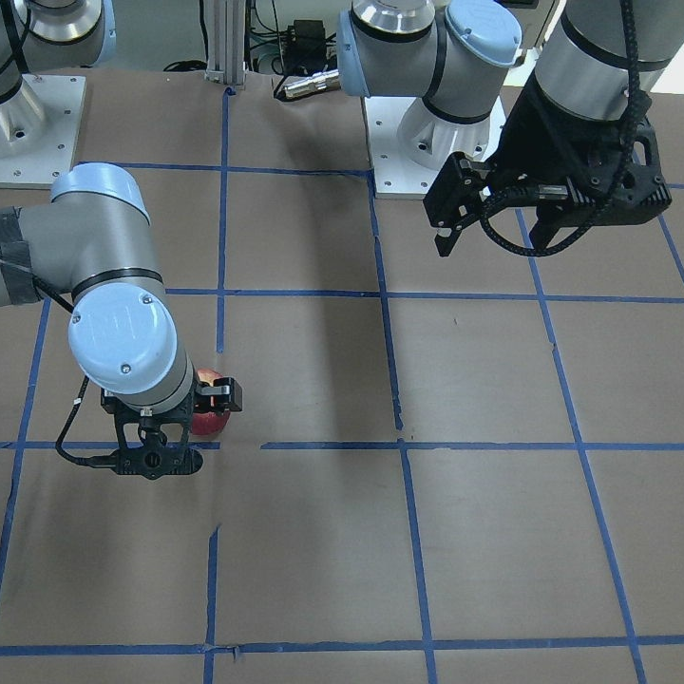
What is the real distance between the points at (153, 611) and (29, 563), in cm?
15.6
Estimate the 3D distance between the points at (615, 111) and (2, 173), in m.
0.91
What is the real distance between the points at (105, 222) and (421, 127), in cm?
70.3
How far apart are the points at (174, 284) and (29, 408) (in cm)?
26.9
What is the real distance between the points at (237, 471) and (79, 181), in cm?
43.2
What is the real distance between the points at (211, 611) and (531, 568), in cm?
38.5
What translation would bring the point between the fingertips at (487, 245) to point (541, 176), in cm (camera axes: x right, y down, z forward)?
-0.1, -3.2, -12.0
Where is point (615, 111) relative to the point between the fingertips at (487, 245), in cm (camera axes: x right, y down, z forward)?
2.6, -6.0, -17.3
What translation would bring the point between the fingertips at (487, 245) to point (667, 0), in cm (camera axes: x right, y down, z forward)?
2.2, -9.9, -23.5
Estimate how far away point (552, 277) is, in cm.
101.0
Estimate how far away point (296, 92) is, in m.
1.17
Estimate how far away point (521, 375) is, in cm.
93.1
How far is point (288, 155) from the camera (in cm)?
111.5
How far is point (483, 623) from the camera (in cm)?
76.3
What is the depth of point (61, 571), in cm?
76.9
